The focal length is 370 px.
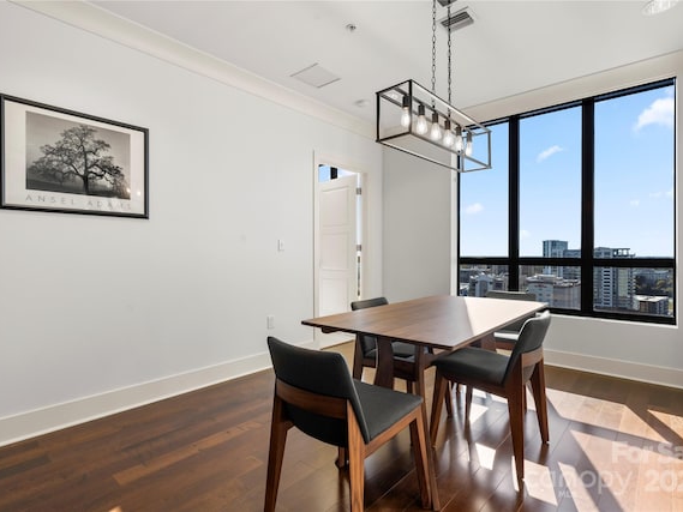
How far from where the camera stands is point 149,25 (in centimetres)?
266

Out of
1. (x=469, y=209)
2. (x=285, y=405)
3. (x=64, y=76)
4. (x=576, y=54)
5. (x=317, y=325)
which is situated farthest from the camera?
(x=469, y=209)

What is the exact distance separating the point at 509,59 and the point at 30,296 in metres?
3.86

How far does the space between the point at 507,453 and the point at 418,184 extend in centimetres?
328

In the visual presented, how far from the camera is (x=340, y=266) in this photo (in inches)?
192

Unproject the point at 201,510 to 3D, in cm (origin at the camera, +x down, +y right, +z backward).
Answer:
(109, -60, -161)

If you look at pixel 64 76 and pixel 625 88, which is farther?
pixel 625 88

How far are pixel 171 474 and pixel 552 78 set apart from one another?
4.20 metres

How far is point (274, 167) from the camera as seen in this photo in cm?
367

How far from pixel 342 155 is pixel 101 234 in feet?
8.76

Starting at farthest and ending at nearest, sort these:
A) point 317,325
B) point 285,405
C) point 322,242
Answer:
1. point 322,242
2. point 317,325
3. point 285,405

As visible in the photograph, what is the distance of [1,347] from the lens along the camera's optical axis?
7.20 feet

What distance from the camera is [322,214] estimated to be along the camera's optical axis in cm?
515

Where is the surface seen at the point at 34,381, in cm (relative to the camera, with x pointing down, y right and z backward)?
(76, -185, -230)

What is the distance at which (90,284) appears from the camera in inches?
99.3

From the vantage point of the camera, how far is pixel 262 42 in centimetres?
286

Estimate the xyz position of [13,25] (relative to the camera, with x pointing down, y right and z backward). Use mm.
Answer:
(-1349, -1915, -2226)

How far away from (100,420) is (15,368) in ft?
1.94

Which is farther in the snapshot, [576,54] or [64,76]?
[576,54]

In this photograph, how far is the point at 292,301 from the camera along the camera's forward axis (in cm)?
384

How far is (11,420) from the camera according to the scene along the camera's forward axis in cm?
220

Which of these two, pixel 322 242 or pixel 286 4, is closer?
pixel 286 4

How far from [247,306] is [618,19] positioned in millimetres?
3613
